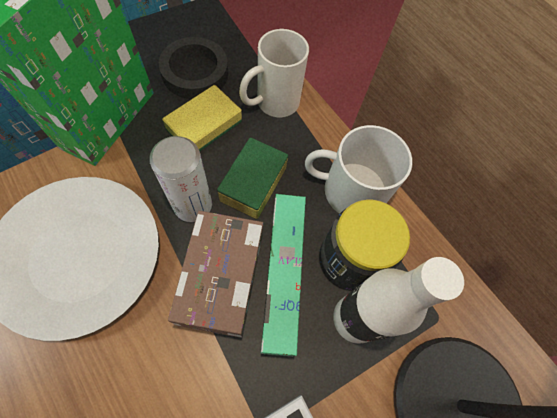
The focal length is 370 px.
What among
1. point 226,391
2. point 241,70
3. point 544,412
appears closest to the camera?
point 544,412

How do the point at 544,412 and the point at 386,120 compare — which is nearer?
the point at 544,412

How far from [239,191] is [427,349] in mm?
304

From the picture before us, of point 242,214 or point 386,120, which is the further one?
point 386,120

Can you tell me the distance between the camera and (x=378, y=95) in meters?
1.011

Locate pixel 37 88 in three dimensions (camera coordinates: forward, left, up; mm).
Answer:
(383, 252, 126)

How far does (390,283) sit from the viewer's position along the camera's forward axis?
311mm

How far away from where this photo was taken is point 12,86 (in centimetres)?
40.1

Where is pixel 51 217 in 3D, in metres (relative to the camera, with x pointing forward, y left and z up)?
(0.487, 0.301, -0.012)

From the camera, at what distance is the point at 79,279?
0.460 meters

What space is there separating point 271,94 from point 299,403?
0.406m

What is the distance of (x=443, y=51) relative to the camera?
0.768 metres

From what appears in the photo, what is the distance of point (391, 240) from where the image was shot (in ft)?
1.295

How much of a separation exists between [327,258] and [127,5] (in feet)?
2.246

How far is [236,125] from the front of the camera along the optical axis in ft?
1.872

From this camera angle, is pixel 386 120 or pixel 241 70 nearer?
pixel 241 70

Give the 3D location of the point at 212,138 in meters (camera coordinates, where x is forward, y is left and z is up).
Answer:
(0.545, 0.099, 0.105)

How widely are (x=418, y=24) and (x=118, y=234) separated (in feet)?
2.397

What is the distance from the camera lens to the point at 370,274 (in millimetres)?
398

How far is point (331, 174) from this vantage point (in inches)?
19.40

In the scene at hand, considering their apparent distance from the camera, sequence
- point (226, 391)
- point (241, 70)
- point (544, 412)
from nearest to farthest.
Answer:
point (544, 412) < point (226, 391) < point (241, 70)

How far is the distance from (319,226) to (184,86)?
0.297 metres

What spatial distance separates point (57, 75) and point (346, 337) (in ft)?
1.455
